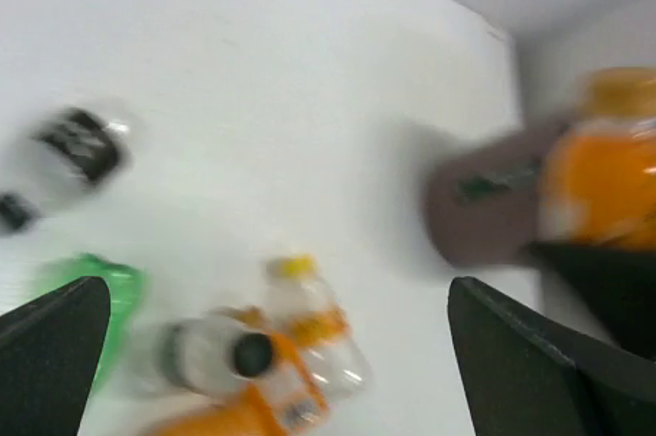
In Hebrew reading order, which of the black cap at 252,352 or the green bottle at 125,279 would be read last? the green bottle
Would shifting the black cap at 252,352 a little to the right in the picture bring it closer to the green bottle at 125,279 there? no
